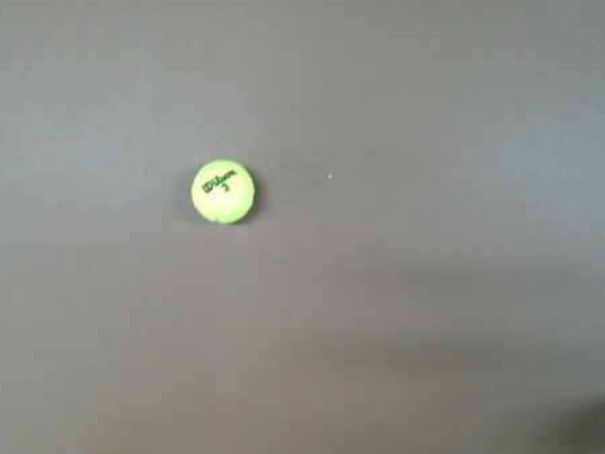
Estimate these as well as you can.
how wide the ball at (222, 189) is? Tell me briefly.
Close to 66 mm.
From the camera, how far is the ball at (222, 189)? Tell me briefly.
Maybe 549 mm.
